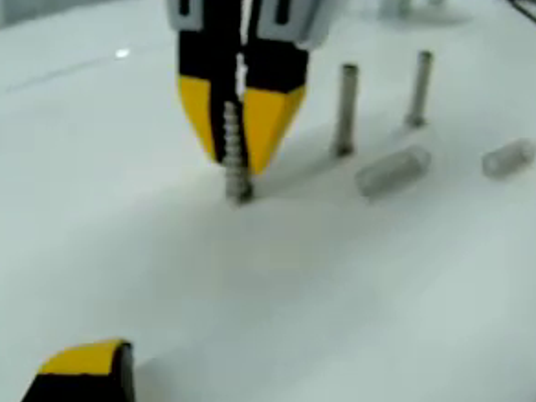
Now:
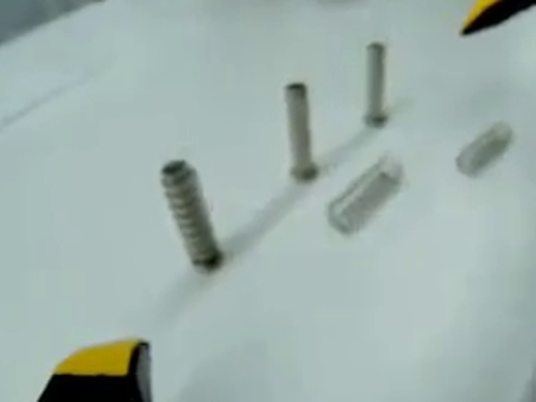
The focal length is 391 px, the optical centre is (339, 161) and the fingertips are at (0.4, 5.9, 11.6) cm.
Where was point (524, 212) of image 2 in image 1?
out of view
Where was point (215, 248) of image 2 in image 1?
[250, 186]
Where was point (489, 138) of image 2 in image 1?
[516, 150]
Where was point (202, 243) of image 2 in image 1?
[241, 176]
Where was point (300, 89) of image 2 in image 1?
[352, 69]
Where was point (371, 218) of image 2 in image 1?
[395, 193]
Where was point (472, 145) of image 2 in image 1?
[499, 152]
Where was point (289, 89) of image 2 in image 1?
[342, 68]
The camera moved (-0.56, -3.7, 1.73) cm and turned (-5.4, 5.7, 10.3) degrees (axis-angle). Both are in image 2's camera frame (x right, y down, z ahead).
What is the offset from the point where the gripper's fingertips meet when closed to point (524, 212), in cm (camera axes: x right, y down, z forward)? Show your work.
Same point in image 1: out of view, so can't triangulate
Depth: about 20.1 cm
Right of the camera: about 10.3 cm
Down from the camera: about 2.9 cm
From the fingertips = (right, down, depth) - fingertips = (10.3, 2.9, 20.1) - (0.4, 5.9, 11.6) = (9.9, -3.0, 8.5) cm
Between the fingers? no
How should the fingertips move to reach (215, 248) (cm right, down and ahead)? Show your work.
Same point in image 1: (250, 186)
Lens distortion: small
Without the rotation = (250, 186) rotated by (5.4, -5.7, -10.3) degrees = (211, 169)
Disparity in y = 169 - 248 = -79 px
Pixels from centre = 169 - 161 = 8 px
Depth = (focal length * move down - pixels from centre * move ahead) / disparity = (391 * (-3.7) - 8 * 1.73) / (-79) = (-1446.7 - 13.84) / (-79) = -1460.54 / (-79) = 18.5 cm
Right of the camera: about -6.2 cm
Down from the camera: about 4.4 cm
From the fingertips = (right, down, depth) - fingertips = (-6.2, 4.4, 18.5) - (0.4, 5.9, 11.6) = (-6.6, -1.5, 6.9) cm
Between the fingers? no
